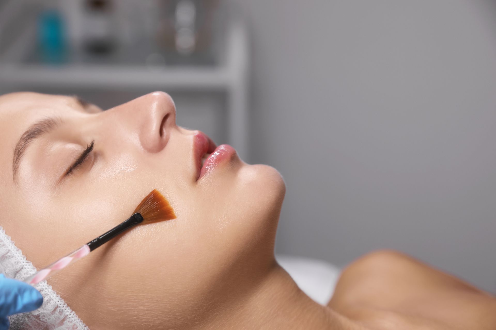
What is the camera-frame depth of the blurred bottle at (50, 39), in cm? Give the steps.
Edge pixels: (48, 9), (54, 63)
True span parallel to the image plane ≈ 5.9 cm
Span in pixels = √((54 − 48)² + (63 − 9)²) = 54 px
Focal length ≈ 1000 px
Distance = focal length × true span ÷ span in pixels = 1000 × 5.9 ÷ 54 = 109.3 cm
